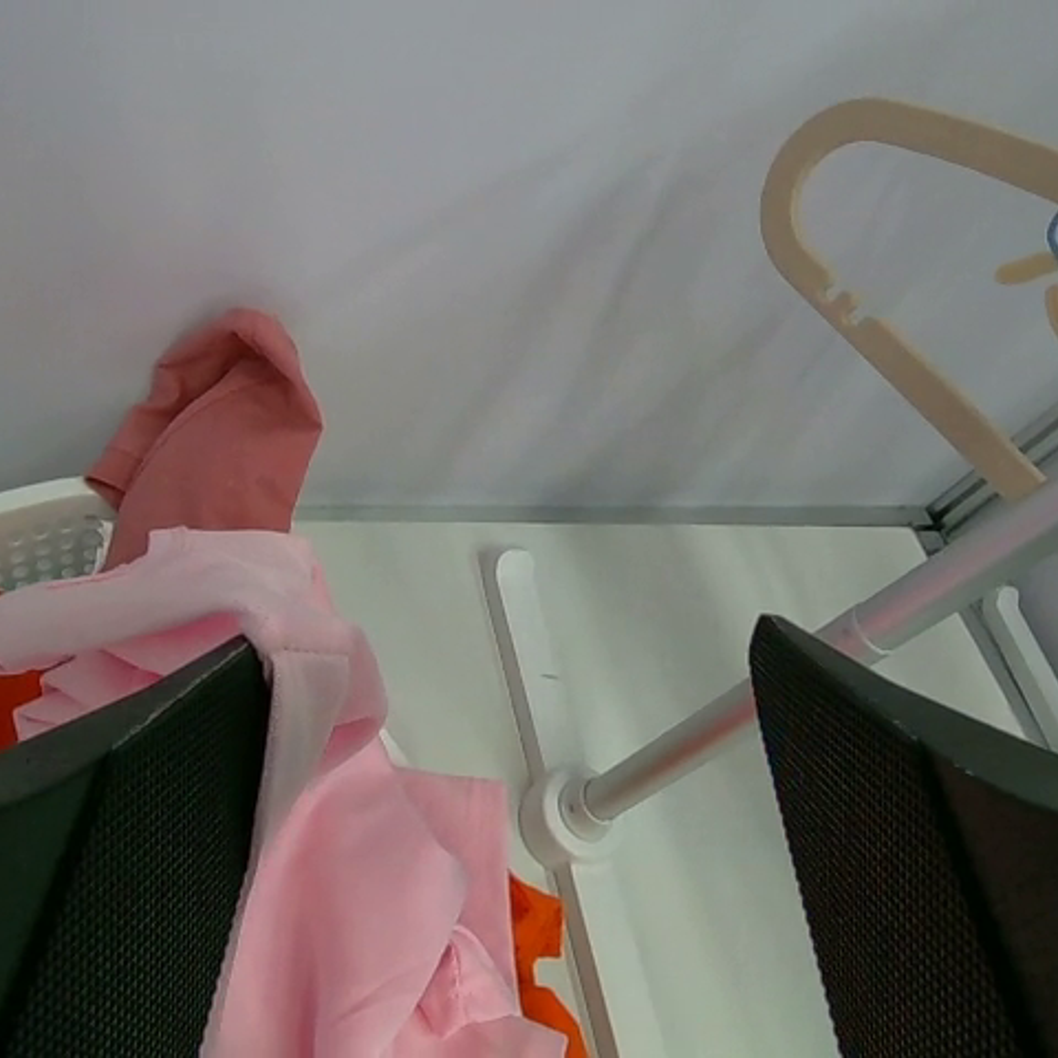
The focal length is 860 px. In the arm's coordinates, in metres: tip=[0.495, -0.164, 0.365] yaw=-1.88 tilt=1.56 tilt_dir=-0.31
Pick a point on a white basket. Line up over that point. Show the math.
White basket: at (47, 530)
Going straight down, the gripper lands at: (306, 928)
Offset right in the image ≈ -0.148 m
Offset up in the image ≈ 0.193 m
Image right, in the arm's axes = (cos(yaw), sin(yaw)) = (cos(-1.88), sin(-1.88)) = (-0.304, -0.953)
Image up, in the arm's axes = (-sin(yaw), cos(yaw)) = (0.953, -0.304)
Move = offset right · image right + offset up · image up = -0.148 · (-0.304, -0.953) + 0.193 · (0.953, -0.304) = (0.229, 0.082) m
Target = tip + move = (0.495, -0.164) + (0.229, 0.082) = (0.724, -0.082) m
Distance to move = √(0.229² + 0.082²) = 0.243 m
Lined up before moving (within 0.02 m)? 0.243 ≥ 0.02, so no
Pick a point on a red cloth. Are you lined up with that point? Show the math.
Red cloth: at (214, 452)
Going straight down, the gripper lands at: (306, 928)
Offset right in the image ≈ -0.077 m
Offset up in the image ≈ 0.214 m
Image right, in the arm's axes = (cos(yaw), sin(yaw)) = (cos(-1.88), sin(-1.88)) = (-0.304, -0.953)
Image up, in the arm's axes = (-sin(yaw), cos(yaw)) = (0.953, -0.304)
Move = offset right · image right + offset up · image up = -0.077 · (-0.304, -0.953) + 0.214 · (0.953, -0.304) = (0.227, 0.008) m
Target = tip + move = (0.495, -0.164) + (0.227, 0.008) = (0.722, -0.156) m
Distance to move = √(0.227² + 0.008²) = 0.227 m
Lined up (within 0.02 m)? 0.227 ≥ 0.02, so no
